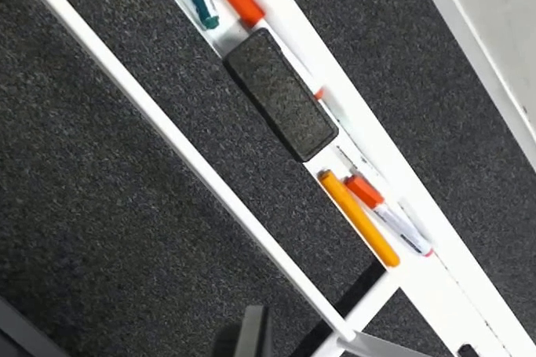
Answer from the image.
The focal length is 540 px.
How much jaw opening does the black eraser at <256, 63> require? Tell me briefly.

About 2.0 inches.

Estimate the camera's range to the orange marker at <333, 185>. Answer in a sentence.

That's 22.7 inches.

So how far is the orange marker at <333, 185> from the black eraser at <256, 63>? Answer in a sentence.

I'd say 5.8 inches.

Can you estimate how long the black eraser at <256, 63> is? Tell me briefly.

4.9 inches or so.

